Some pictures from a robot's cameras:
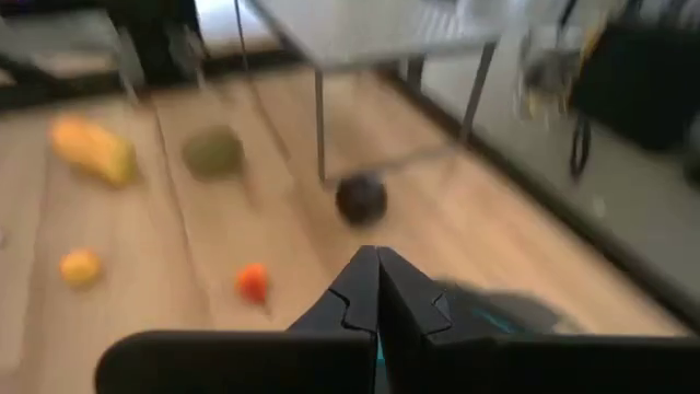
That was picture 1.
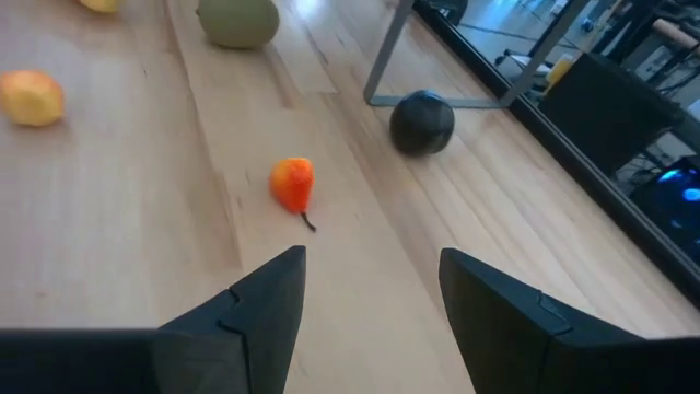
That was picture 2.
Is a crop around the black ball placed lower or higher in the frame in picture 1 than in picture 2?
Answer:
Lower.
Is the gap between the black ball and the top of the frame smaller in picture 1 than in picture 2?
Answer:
No.
